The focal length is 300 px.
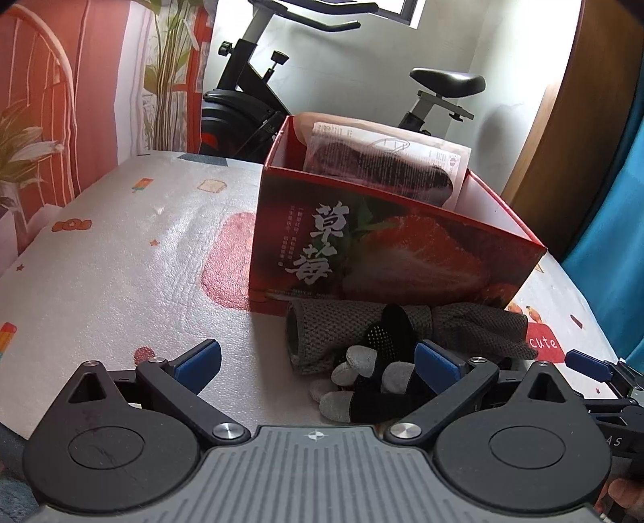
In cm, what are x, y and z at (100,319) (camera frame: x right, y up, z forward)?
(-19.1, -4.3, 21.2)

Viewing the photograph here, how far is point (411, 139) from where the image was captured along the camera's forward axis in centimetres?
37.2

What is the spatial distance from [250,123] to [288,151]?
56.9 centimetres

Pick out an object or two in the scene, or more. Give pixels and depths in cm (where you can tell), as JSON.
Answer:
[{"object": "grey knitted mesh cloth", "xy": [462, 326]}, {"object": "table", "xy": [120, 250], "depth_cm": 28.2}, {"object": "red strawberry box", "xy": [402, 257], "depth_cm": 26.2}]

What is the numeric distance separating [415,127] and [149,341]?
3.050 ft

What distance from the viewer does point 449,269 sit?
0.27 m

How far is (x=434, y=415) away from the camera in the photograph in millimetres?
62

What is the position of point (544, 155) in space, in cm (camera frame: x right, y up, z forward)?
(57.4, 29.4, 55.6)

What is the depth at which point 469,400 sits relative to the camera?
0.223 ft

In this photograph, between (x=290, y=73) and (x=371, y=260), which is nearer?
(x=371, y=260)

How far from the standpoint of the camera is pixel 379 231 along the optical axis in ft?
0.81

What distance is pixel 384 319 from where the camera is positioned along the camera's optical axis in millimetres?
233

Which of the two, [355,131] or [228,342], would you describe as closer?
[228,342]

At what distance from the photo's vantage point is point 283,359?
0.787 ft

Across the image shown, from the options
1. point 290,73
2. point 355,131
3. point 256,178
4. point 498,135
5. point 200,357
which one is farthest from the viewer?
point 290,73

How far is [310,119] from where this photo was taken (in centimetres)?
35.6

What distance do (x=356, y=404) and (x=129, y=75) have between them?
0.58 meters

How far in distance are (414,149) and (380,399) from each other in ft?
1.08
